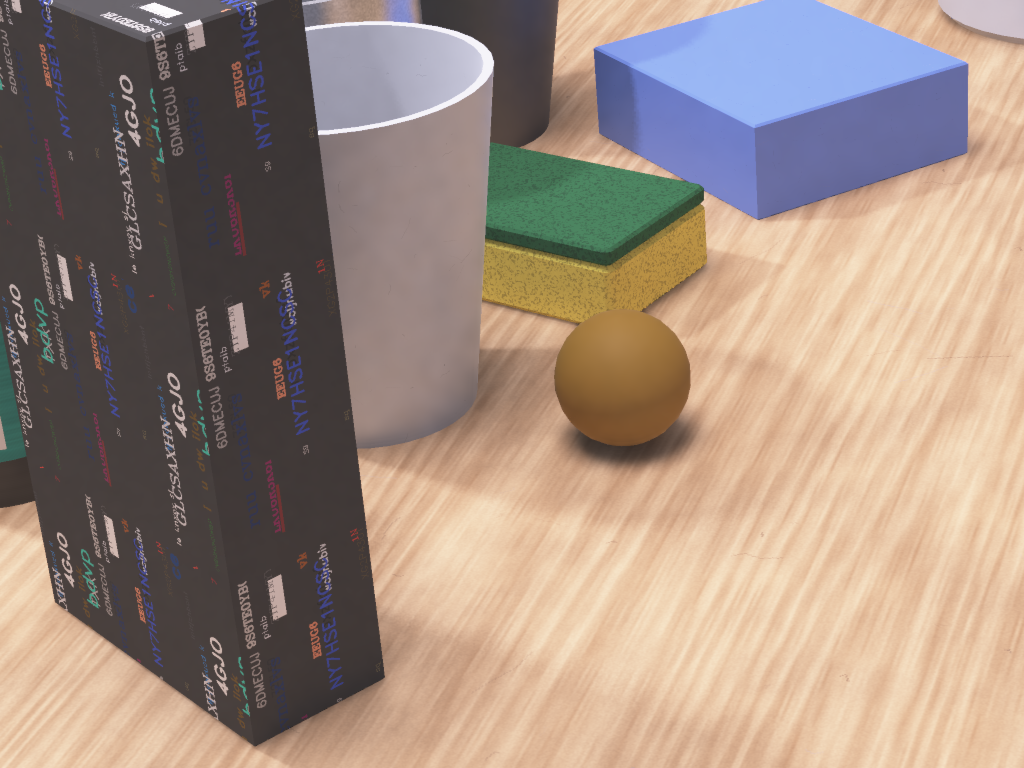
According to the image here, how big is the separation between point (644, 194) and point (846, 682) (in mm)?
247

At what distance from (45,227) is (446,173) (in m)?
0.143

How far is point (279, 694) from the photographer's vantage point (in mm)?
600

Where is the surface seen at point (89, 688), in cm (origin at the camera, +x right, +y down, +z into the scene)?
(-10.8, 7.8, 63.0)

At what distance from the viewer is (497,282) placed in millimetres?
806

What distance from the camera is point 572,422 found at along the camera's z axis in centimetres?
71.2

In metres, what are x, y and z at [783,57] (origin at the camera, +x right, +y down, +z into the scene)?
(0.099, -0.119, 0.895)

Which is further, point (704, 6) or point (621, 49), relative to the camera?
point (704, 6)

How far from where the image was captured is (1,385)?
700 millimetres

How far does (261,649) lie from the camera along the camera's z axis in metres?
0.592

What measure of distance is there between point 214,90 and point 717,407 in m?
0.251

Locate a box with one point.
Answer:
[782, 103]

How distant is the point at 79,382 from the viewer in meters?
0.603

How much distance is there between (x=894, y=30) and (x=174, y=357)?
0.531 meters

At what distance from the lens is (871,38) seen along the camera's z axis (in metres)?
0.905

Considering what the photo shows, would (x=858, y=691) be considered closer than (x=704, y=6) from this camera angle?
Yes

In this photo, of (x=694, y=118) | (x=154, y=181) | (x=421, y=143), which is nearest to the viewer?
(x=154, y=181)

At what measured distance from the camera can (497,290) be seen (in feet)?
2.648
